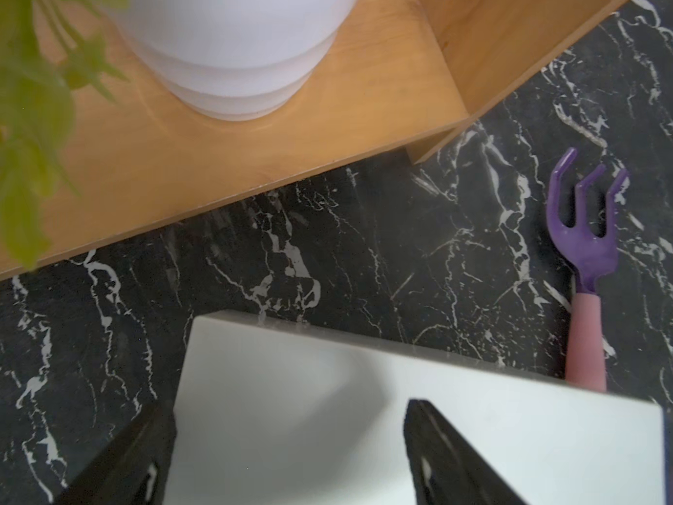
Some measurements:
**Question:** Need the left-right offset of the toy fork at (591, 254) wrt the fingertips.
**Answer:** Right by 263 millimeters

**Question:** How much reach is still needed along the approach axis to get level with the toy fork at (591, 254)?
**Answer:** Approx. 186 millimeters

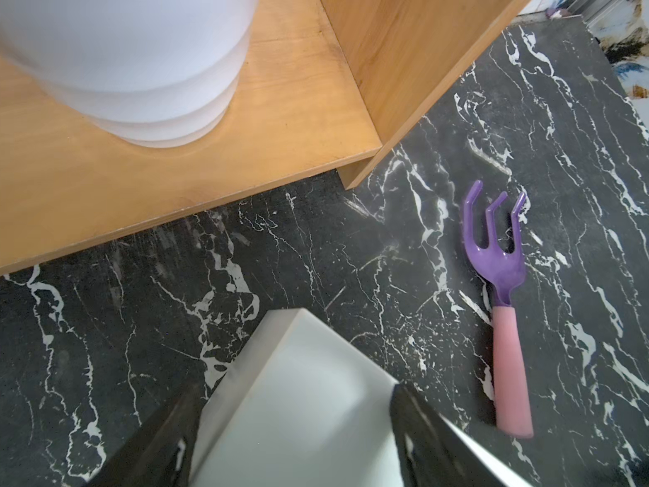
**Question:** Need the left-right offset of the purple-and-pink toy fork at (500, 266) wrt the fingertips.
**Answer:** Right by 196 millimeters

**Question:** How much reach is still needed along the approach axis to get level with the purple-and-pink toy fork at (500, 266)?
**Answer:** Approx. 167 millimeters

